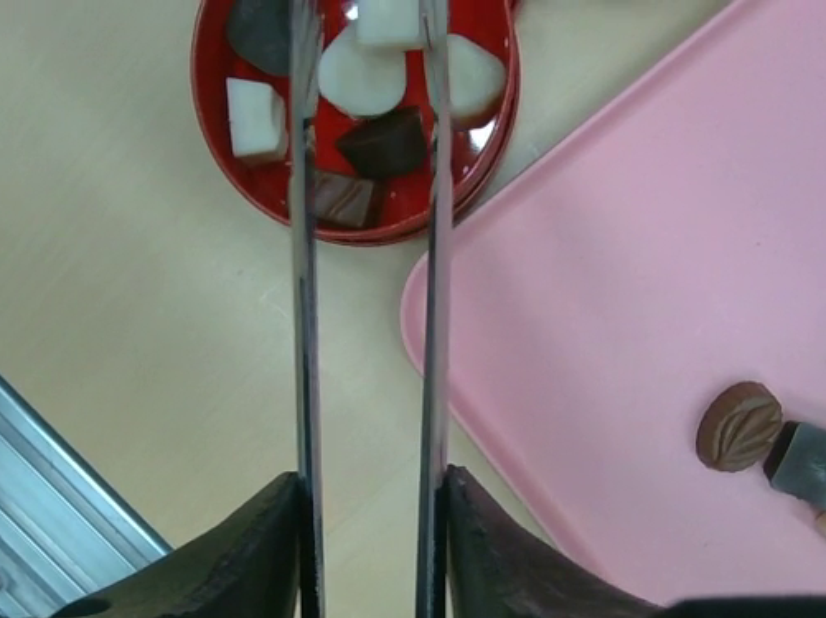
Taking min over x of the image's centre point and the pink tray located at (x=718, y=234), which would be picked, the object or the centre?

the centre

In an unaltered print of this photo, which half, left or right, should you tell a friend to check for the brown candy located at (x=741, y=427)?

right

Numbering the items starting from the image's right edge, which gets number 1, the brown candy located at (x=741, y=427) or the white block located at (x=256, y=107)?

the brown candy

